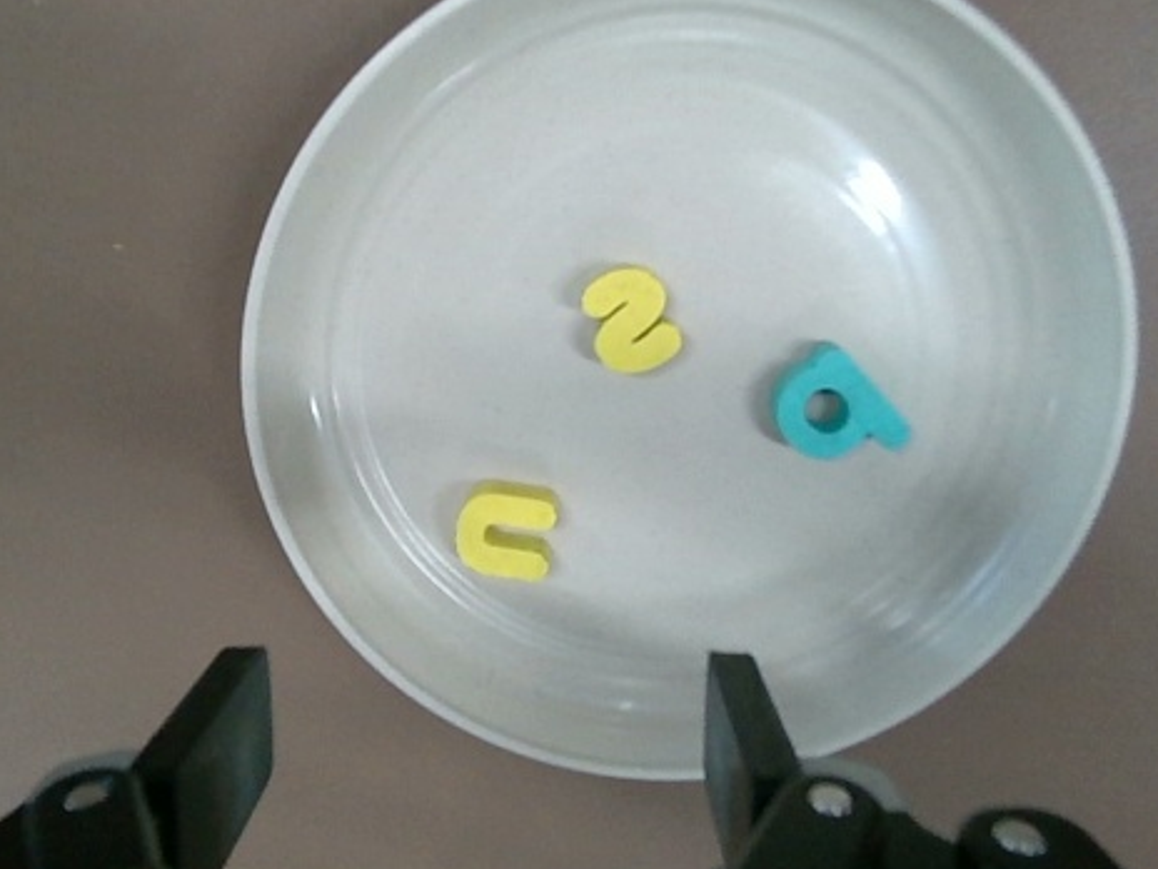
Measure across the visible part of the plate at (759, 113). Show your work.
Actual size ≈ 20.1 cm
Opposite edges: (245, 422), (1128, 272)
Size in pixels = √((1128 − 245)² + (422 − 272)²) = 896 px
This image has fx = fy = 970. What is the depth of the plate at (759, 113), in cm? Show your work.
Distance from the camera = focal length × actual size / size in pixels = 970 × 20.1 / 896 = 21.8 cm
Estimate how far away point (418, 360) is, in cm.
23.2
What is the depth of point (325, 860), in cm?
27.4
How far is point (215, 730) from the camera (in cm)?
12.8
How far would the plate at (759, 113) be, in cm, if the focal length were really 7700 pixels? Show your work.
Distance from the camera = focal length × actual size / size in pixels = 7700 × 20.1 / 896 = 172.7 cm
